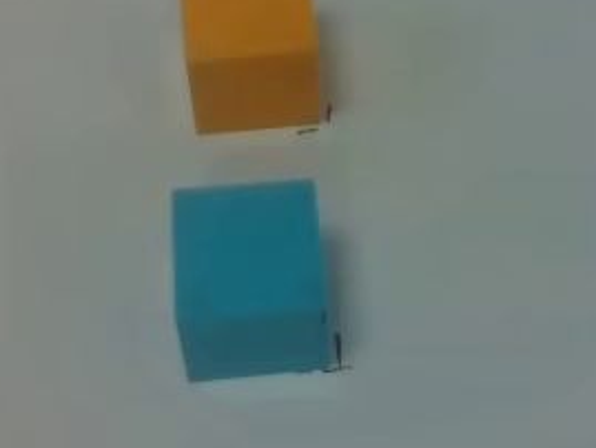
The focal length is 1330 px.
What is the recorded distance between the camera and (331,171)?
0.420 m

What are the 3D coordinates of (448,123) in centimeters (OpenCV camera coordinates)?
(4.9, -3.3, 42.9)

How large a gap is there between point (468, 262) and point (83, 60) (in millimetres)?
146

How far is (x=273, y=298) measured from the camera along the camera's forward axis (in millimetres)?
354

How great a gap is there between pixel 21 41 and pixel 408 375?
17.5 cm

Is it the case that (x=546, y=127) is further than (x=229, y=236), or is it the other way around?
(x=546, y=127)

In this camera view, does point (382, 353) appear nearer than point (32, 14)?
Yes

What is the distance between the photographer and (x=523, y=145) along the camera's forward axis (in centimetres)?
42.3

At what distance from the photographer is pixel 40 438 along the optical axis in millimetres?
376

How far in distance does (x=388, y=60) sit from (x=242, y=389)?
0.127 meters

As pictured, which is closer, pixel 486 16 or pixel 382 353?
pixel 382 353

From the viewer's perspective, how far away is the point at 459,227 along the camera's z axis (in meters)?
0.408

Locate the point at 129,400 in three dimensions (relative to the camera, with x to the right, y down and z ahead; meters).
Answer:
(-0.047, 0.049, 0.381)

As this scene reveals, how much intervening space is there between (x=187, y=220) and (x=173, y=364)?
46 millimetres

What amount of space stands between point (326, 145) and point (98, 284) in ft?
0.276

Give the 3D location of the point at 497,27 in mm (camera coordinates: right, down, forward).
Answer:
(68, -67, 450)

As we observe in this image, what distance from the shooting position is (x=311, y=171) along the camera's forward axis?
420mm

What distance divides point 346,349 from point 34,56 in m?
0.149

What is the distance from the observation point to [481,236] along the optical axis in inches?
15.98

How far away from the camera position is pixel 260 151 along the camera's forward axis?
16.73 inches

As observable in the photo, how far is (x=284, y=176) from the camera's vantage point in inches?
16.53
